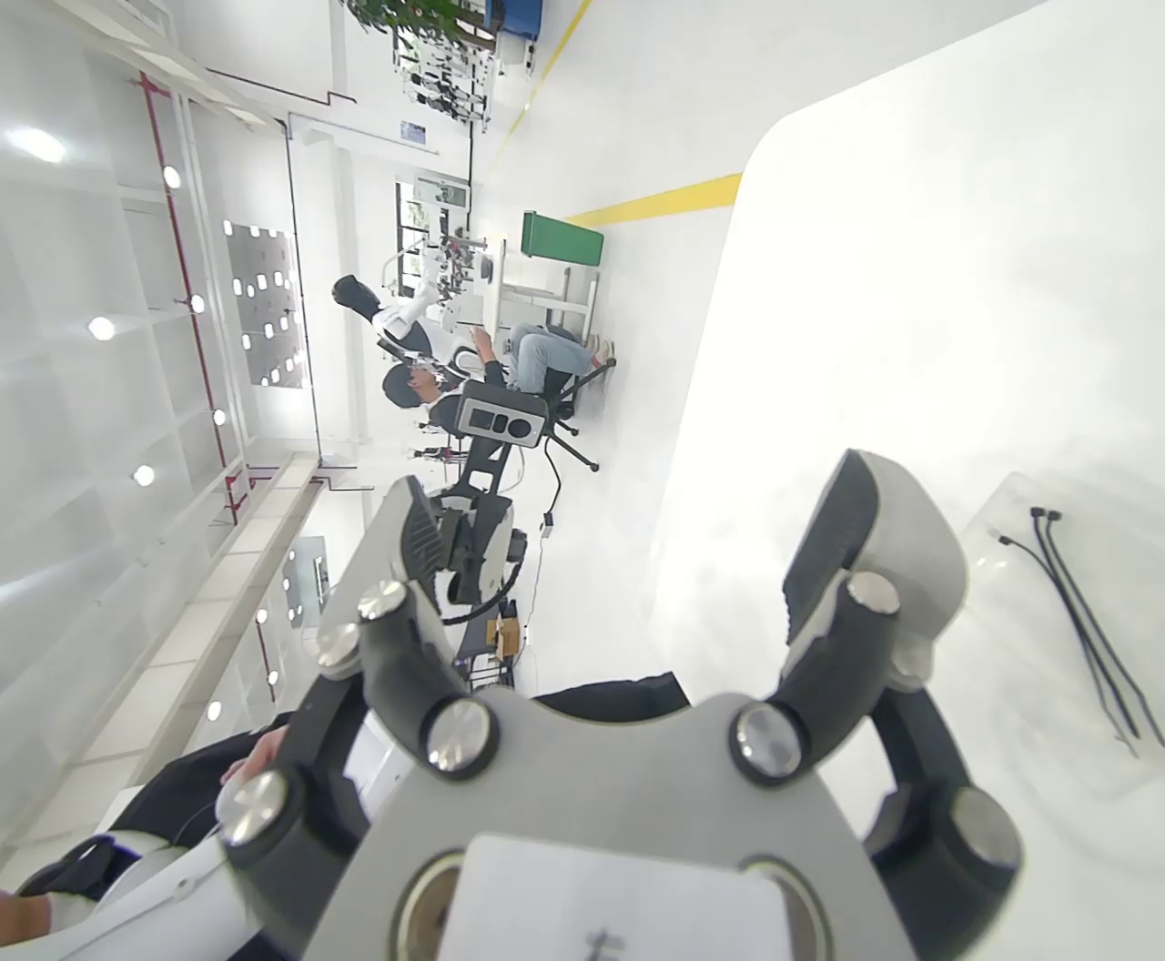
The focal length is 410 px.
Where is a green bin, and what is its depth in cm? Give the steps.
Location: (543, 238)
Opposite edges: (522, 232), (601, 245)
Apparent size = √((601 - 522)² + (245 - 232)²) = 80 px
Actual size ≈ 48.4 cm
Distance = focal length · actual size / apparent size = 410 · 48.4 / 80 = 248.1 cm
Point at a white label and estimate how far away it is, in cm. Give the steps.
Location: (528, 899)
Opposite edges: (454, 897), (782, 897)
Apparent size = 782 - 454 = 328 px
Actual size ≈ 3.6 cm
Distance = focal length · actual size / apparent size = 410 · 3.6 / 328 = 4.5 cm
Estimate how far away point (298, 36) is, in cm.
501.8
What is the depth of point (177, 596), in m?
4.530
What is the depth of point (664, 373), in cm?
184.3
